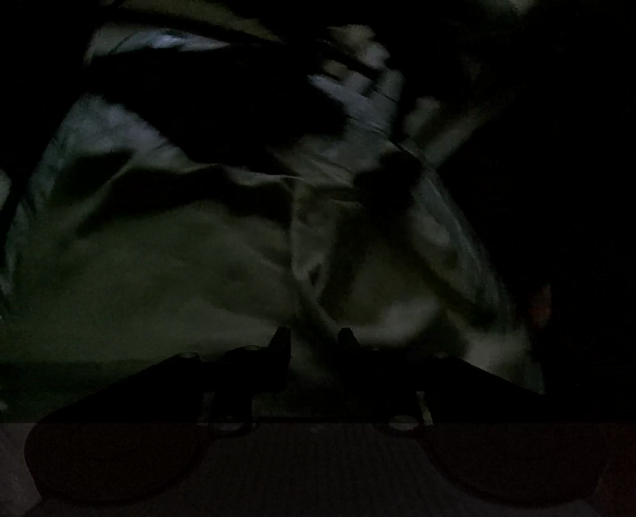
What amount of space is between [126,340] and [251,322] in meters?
0.077

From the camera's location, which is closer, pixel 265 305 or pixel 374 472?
pixel 374 472

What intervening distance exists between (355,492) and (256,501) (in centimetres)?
1.6

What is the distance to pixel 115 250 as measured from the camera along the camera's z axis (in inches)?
6.17

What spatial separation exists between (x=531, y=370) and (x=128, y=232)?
0.551 metres

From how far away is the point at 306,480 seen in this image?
3.9 centimetres

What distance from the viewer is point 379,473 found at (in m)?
0.040

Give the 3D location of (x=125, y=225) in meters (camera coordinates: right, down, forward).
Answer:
(-0.133, -0.020, 0.172)

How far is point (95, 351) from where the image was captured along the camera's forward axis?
0.119 meters

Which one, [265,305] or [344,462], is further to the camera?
[265,305]

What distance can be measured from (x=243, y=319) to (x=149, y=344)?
6.1 cm

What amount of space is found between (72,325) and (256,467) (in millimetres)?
148

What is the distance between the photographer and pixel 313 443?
0.161 ft

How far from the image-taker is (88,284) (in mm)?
135

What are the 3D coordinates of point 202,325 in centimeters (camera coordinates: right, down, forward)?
(-6.9, 4.3, 16.3)

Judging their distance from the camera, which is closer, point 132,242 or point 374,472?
point 374,472

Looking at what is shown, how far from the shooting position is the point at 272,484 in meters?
0.038

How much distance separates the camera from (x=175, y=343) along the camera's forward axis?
0.483 feet

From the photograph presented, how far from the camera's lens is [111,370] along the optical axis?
11.9 cm

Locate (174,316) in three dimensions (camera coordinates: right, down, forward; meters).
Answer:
(-0.085, 0.038, 0.158)
